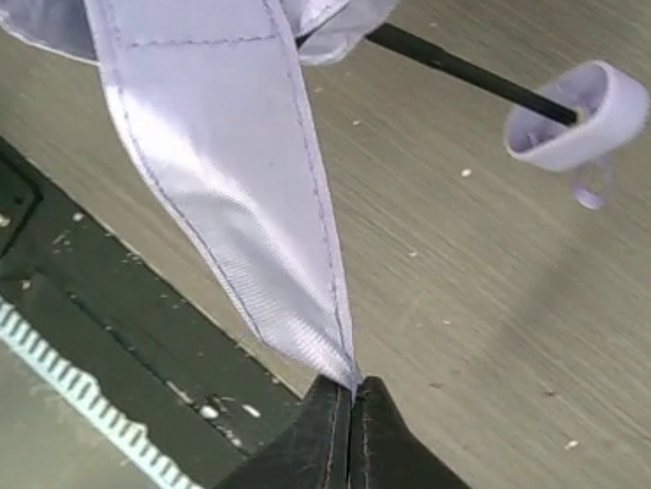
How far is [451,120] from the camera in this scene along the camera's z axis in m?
0.445

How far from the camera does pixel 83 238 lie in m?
0.530

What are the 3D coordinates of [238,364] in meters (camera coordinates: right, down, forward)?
(-0.062, 0.087, 0.494)

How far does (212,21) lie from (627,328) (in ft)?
1.171

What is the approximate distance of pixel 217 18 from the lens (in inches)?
5.46

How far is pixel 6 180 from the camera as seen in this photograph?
0.543 m

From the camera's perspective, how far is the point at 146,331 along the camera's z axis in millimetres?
515

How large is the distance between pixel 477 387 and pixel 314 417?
352 millimetres

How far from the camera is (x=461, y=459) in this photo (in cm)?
44.5

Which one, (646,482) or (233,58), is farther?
(646,482)

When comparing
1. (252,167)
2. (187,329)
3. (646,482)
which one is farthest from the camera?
(187,329)

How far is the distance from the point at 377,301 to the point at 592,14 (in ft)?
0.727

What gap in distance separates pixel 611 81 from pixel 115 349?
39.8 centimetres

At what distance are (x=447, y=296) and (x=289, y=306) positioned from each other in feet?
1.100

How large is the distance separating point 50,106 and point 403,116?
0.272m

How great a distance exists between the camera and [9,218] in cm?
54.3

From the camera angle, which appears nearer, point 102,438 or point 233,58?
point 233,58

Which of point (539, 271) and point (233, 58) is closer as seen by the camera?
point (233, 58)

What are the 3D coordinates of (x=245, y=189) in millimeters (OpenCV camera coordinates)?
(-14, -9, 121)

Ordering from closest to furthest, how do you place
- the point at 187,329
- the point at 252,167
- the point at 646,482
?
the point at 252,167 → the point at 646,482 → the point at 187,329

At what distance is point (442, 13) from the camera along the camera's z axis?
44.7 centimetres

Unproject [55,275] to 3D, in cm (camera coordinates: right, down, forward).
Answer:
(-20.6, 2.5, 53.8)

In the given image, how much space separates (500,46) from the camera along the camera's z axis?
435 mm
